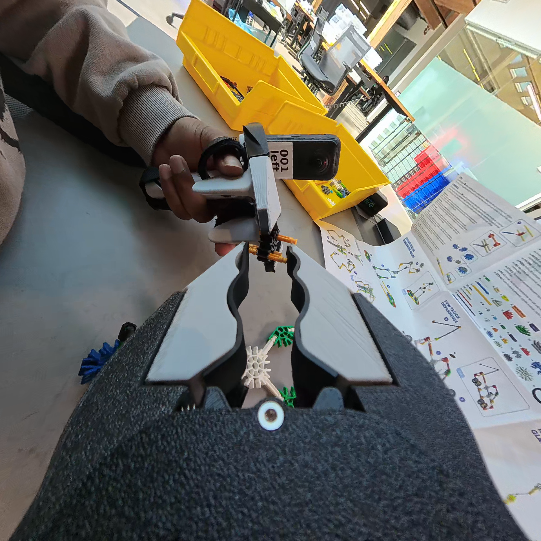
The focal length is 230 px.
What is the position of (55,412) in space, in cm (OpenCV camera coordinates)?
(-13.1, 8.6, 13.8)

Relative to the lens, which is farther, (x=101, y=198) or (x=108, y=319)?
(x=101, y=198)

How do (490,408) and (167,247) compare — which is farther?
(490,408)

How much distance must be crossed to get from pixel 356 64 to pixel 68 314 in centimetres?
435.2

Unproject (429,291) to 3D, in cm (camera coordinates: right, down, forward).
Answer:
(29.7, 4.0, 42.3)

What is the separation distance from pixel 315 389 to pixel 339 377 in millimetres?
13

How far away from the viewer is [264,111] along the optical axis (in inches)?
17.88

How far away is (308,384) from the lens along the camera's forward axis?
75 millimetres

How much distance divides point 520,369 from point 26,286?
20.89 inches

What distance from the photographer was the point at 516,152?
10.467ft

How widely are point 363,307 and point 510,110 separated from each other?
541.4 centimetres

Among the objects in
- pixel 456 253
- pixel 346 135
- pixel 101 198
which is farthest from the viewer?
pixel 346 135

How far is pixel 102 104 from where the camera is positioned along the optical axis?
0.712 ft

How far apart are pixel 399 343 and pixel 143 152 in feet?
0.935

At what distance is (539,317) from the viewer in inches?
11.78

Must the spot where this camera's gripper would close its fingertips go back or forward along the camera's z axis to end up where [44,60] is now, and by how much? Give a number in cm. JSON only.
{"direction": "forward", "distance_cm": 5.1}

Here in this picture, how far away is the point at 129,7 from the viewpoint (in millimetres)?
1992

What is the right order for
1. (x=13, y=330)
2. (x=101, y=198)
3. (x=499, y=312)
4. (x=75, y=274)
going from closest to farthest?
(x=13, y=330) < (x=75, y=274) < (x=101, y=198) < (x=499, y=312)

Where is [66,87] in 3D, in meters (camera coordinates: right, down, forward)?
(-0.197, -0.177, 0.219)

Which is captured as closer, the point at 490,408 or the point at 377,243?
the point at 490,408

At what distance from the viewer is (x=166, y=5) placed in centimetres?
244.3

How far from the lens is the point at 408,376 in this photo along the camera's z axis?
64 mm

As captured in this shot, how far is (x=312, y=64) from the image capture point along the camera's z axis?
9.972 feet

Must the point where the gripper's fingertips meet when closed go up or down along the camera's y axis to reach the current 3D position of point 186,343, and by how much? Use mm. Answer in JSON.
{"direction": "down", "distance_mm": 38}

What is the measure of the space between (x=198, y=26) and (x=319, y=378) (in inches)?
25.59

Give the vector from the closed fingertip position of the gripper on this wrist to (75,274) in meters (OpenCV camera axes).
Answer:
(-0.155, 0.017, 0.028)

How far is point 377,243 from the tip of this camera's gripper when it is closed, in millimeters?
540
